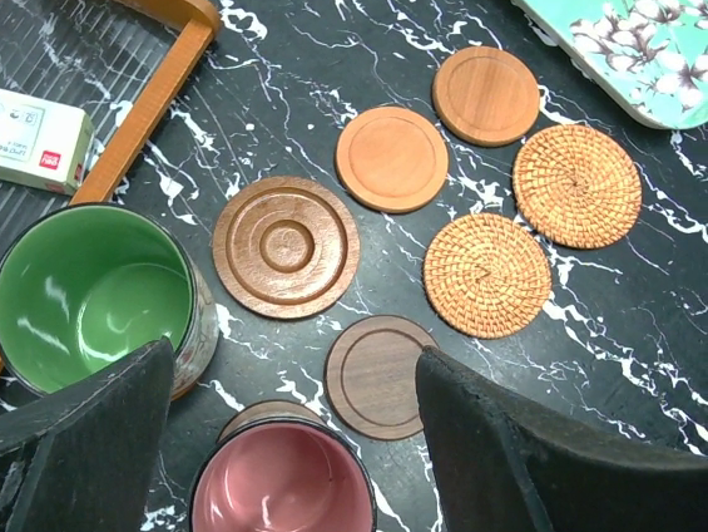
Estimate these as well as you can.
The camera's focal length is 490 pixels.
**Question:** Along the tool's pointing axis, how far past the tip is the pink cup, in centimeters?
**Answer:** 2.1 cm.

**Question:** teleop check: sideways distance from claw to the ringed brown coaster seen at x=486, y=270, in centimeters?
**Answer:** 14.4 cm right.

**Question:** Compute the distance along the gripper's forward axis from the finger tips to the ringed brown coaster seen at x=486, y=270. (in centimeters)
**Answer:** 17.4 cm.

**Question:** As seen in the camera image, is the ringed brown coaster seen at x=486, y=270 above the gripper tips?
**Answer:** Yes.

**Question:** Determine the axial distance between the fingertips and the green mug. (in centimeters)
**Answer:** 13.7 cm.

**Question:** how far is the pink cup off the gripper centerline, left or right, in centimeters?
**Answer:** 0.8 cm left.

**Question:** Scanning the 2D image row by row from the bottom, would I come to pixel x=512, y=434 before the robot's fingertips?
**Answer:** Yes.

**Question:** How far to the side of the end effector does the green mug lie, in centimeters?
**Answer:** 13.7 cm left.

